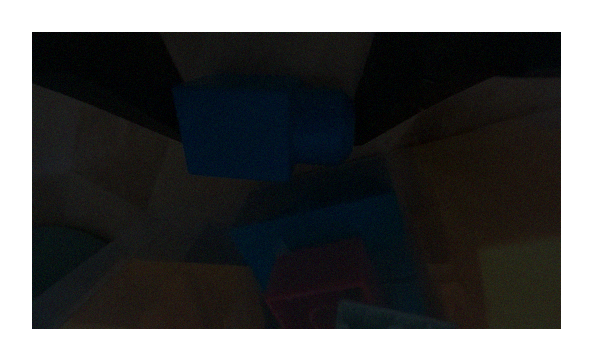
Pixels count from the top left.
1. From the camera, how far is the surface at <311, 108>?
8 cm
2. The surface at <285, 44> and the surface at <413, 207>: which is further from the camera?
the surface at <285, 44>
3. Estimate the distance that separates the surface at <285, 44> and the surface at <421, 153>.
7 cm
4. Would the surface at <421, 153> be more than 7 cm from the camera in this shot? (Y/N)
Y
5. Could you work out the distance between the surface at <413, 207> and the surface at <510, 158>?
3 cm
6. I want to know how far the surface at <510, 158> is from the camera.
8 cm
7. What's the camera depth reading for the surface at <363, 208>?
8 cm
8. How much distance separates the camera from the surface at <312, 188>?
11 cm
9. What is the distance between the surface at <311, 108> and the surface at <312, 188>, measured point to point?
3 cm
